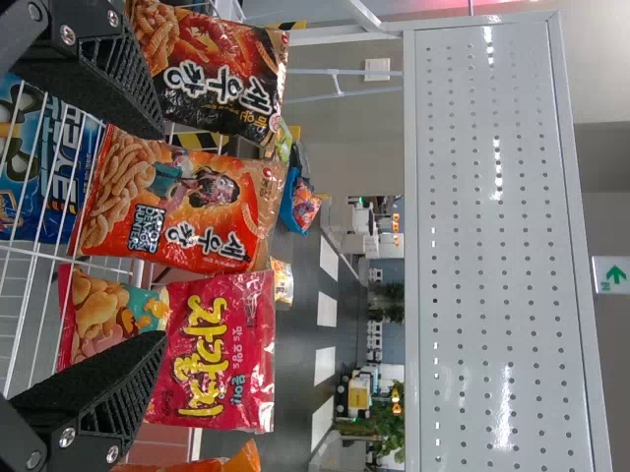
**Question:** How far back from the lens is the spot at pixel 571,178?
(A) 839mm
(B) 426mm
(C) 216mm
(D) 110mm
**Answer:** B

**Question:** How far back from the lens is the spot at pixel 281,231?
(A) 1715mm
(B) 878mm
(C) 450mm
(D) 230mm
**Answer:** A

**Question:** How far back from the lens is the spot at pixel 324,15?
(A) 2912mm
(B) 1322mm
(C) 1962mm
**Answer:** C

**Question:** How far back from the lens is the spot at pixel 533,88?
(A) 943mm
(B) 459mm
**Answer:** B

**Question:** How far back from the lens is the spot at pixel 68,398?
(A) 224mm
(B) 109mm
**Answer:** B

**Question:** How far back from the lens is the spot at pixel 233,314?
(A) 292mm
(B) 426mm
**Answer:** B

